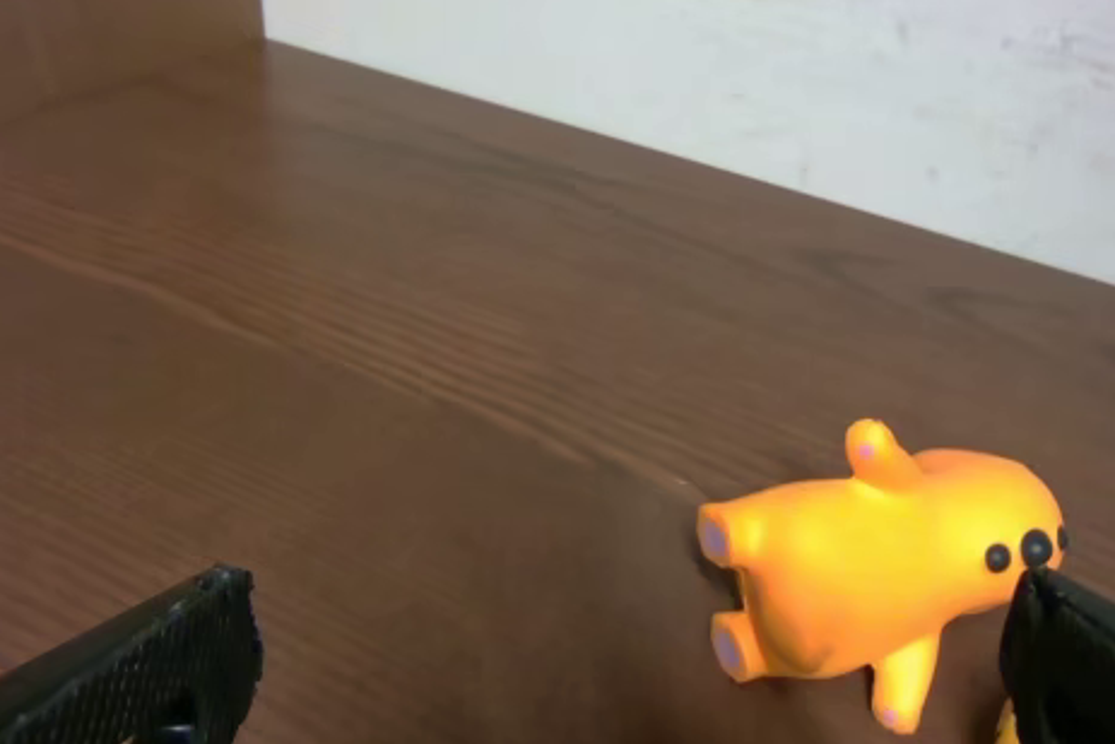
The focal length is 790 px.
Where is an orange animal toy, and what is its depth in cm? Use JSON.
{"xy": [880, 552], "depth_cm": 24.5}
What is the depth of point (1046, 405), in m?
0.434
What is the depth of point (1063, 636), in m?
0.083
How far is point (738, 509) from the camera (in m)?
0.258
